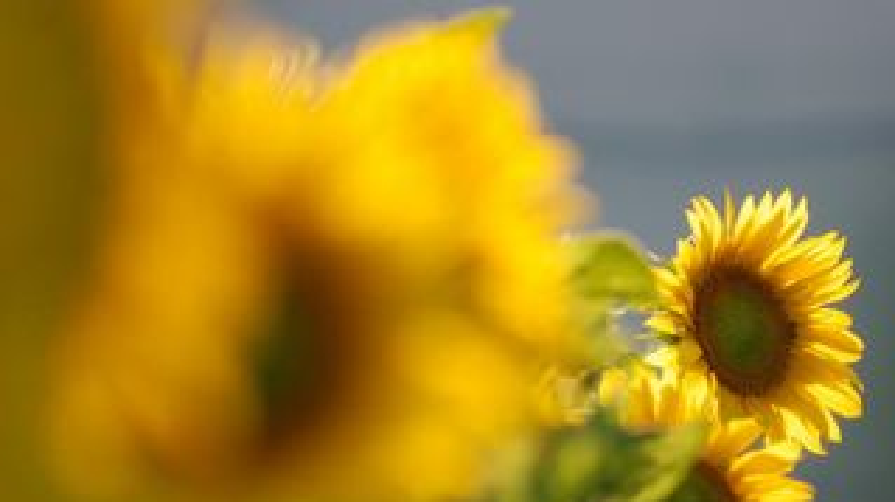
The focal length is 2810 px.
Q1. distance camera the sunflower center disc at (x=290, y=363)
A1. Approx. 98.8 centimeters.

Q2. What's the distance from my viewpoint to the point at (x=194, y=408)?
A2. Approx. 95.8 centimeters.

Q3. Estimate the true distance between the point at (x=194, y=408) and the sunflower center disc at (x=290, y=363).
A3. Approx. 4.6 centimeters.

